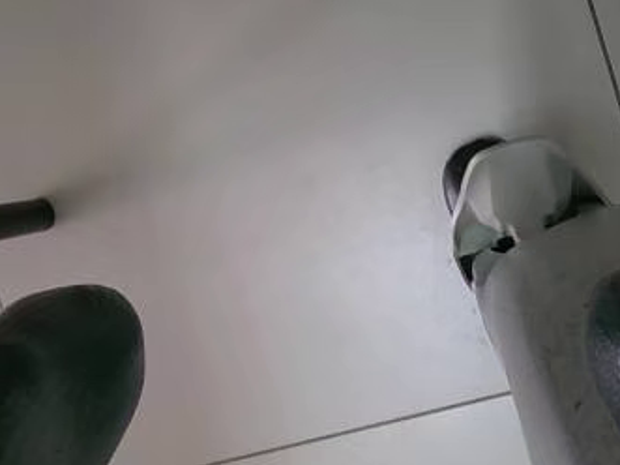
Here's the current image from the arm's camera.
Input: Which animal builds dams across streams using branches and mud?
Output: The beaver
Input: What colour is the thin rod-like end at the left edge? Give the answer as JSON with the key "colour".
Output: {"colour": "black"}
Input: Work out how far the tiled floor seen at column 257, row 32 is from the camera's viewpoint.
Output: around 58.9 centimetres
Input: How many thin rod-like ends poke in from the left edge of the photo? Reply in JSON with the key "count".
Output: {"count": 1}
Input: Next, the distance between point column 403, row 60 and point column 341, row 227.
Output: around 13.4 centimetres
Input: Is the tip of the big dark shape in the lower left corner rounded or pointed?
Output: Rounded
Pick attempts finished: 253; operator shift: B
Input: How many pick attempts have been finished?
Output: 253 pick attempts
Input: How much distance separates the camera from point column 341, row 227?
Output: around 59.3 centimetres
